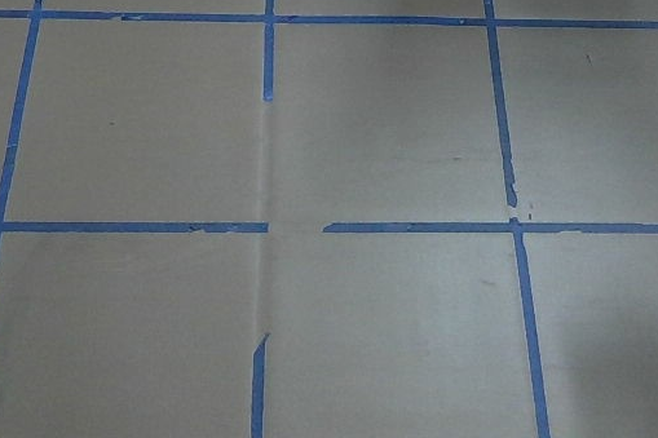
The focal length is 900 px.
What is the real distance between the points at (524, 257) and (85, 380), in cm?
40.9
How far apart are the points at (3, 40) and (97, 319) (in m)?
0.322
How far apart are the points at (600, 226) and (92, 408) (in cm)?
49.2
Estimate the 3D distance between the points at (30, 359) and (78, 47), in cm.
32.2
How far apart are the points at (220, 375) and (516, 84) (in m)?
0.416
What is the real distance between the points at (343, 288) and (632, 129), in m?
0.343
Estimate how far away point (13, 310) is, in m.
0.800
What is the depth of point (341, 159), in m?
0.892
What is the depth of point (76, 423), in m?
0.758
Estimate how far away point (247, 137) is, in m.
0.897
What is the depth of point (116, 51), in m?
0.942
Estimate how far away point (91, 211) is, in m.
0.852
